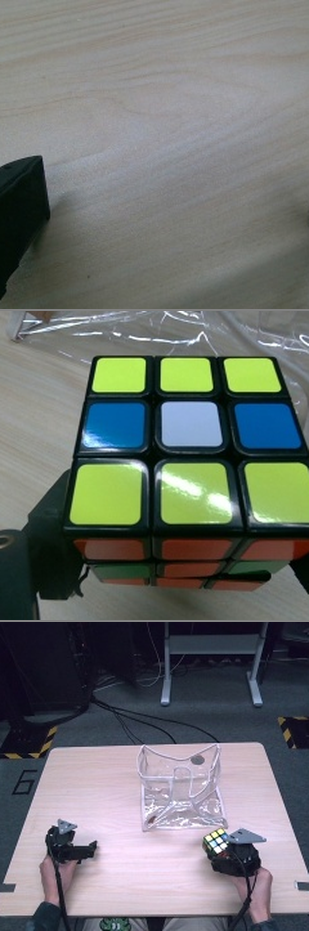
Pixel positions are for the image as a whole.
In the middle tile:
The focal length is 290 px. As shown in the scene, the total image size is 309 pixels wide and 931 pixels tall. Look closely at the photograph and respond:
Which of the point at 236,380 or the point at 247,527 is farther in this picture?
the point at 236,380

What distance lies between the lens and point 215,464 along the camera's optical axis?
67 millimetres

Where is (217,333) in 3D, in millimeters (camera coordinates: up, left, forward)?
(110, -53, 242)

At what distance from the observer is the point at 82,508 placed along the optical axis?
6.2 cm

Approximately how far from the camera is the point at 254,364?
86mm

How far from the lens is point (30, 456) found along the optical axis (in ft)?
0.596

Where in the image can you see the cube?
(194, 457)

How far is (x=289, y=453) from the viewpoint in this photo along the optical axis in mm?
68

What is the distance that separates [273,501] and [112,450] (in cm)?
3.8

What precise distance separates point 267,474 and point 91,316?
0.809 feet

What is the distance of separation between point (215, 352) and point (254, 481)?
192 millimetres

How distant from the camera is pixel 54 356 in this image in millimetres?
231

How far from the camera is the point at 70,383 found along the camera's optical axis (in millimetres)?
215

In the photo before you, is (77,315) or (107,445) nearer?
(107,445)

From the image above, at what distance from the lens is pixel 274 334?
0.789ft

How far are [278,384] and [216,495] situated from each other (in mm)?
40

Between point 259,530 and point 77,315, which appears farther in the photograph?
point 77,315

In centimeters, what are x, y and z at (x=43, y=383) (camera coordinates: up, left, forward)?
(6.1, 8.2, 21.6)
